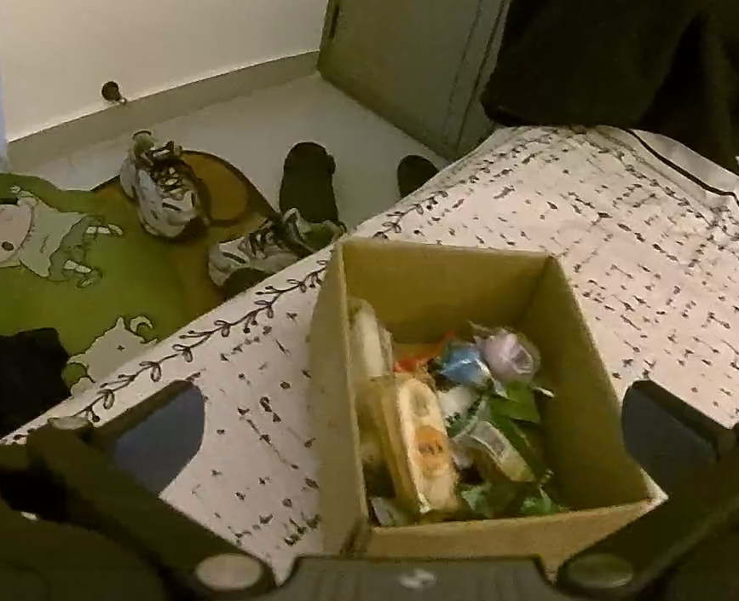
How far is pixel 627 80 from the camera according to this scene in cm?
66.1

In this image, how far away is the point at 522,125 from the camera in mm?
821

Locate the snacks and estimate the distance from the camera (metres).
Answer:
(465, 425), 0.378 metres

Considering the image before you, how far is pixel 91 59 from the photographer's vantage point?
3.926 feet

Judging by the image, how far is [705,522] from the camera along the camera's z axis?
0.067 meters

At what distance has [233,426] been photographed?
1.328 feet

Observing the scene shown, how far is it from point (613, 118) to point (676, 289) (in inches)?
9.98

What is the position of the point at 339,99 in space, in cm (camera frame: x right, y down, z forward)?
(-8.5, -54.0, 165.4)

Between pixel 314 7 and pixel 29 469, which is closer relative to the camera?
pixel 29 469

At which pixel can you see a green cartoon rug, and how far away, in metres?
(31, 263), 1.035 metres

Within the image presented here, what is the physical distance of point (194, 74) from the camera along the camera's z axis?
1436 mm

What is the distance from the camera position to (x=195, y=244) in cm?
115.4

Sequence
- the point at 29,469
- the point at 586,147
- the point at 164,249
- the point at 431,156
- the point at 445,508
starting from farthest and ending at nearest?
the point at 431,156, the point at 164,249, the point at 586,147, the point at 445,508, the point at 29,469

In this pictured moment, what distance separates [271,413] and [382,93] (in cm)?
135.1

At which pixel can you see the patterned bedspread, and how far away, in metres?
(721, 263), 0.604 metres

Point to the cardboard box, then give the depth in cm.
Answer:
[593, 391], 37.3 cm

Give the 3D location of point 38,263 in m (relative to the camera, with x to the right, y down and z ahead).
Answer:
(-0.601, -0.053, 1.039)

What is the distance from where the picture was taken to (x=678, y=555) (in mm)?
63

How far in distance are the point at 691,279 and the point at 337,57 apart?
134.2 centimetres

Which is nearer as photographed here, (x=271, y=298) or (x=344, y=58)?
(x=271, y=298)

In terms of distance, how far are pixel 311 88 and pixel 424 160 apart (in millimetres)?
413
